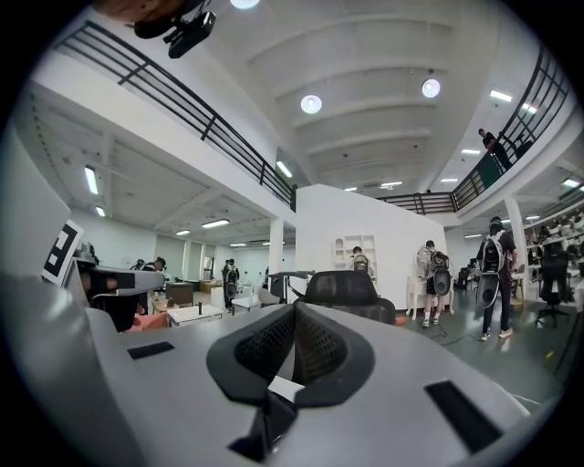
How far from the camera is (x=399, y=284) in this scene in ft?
8.898

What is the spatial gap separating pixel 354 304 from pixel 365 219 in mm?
3246

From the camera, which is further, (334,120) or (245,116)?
(334,120)

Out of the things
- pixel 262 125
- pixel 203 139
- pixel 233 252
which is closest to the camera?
pixel 203 139

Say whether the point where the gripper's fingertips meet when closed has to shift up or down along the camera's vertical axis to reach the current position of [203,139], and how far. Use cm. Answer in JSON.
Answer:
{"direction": "up", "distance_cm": 162.5}

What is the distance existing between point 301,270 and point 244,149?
3.344 m

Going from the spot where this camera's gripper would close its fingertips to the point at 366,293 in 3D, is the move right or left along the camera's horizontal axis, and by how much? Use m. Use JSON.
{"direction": "right", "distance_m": 0.348}

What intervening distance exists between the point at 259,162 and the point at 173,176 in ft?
6.622

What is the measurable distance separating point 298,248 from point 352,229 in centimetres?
159.8

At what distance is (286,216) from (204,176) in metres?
2.362

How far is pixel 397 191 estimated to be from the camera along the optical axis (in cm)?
719.2

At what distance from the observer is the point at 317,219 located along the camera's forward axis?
398.5 centimetres

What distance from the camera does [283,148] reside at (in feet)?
14.581

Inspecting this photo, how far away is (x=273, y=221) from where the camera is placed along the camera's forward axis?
11.558 ft

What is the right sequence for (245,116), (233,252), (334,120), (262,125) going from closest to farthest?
(245,116), (262,125), (334,120), (233,252)

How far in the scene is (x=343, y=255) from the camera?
330.7 centimetres

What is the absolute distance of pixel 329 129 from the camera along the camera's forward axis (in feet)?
15.184

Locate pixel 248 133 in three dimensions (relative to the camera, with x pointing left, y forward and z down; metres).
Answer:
(1.247, 3.023, -2.658)

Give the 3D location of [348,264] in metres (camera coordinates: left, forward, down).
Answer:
(-1.263, 3.233, 0.725)

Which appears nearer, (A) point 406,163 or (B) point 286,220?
(B) point 286,220

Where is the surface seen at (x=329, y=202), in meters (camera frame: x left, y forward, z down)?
(-0.980, 3.943, -0.955)

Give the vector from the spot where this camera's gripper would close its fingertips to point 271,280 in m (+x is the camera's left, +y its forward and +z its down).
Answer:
(0.475, 2.464, 0.817)

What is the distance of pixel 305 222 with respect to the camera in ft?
13.613

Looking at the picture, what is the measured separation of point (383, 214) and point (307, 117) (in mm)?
4416

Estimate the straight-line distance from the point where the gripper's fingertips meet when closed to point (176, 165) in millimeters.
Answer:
2336

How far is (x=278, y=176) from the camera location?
403.3cm

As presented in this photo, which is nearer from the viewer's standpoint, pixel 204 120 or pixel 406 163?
pixel 204 120
